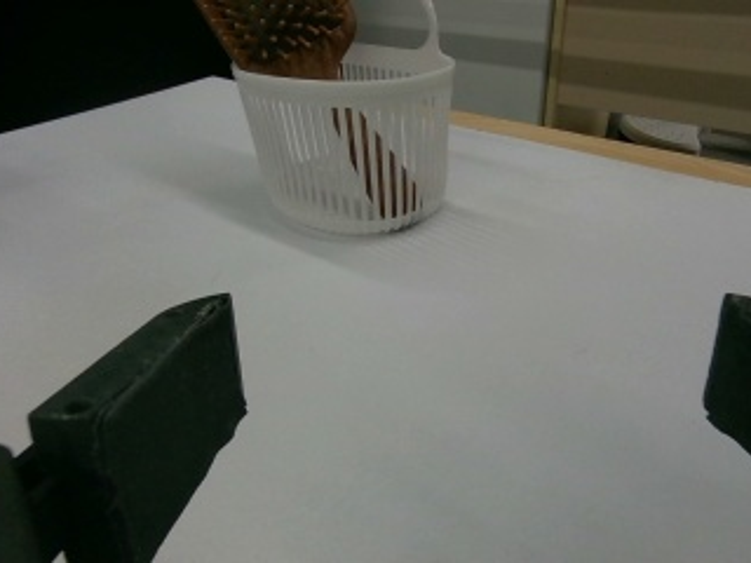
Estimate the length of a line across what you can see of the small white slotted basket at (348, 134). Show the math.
Real size ≈ 12.3 cm
Edge pixels: (261, 167), (449, 101)
Size in pixels = sqrt((449 - 261)^2 + (167 - 101)^2) = 199 px
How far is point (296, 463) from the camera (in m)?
0.187
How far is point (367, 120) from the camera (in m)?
0.274
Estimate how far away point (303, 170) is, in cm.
29.8
